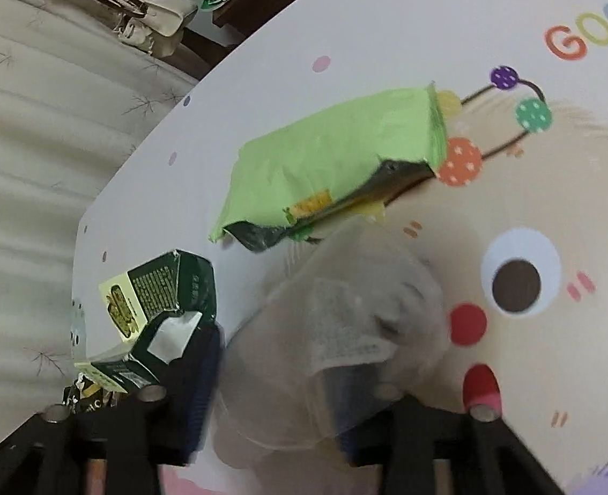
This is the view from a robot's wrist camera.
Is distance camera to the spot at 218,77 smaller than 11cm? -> Nope.
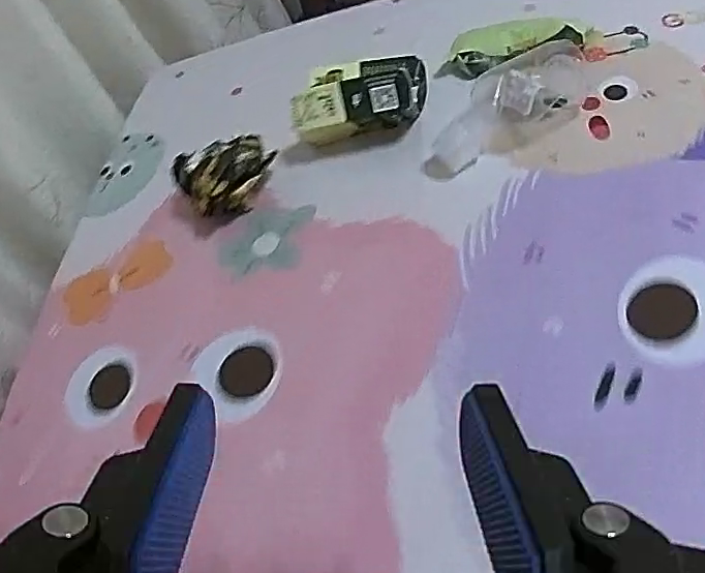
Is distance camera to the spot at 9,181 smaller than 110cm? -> Yep.
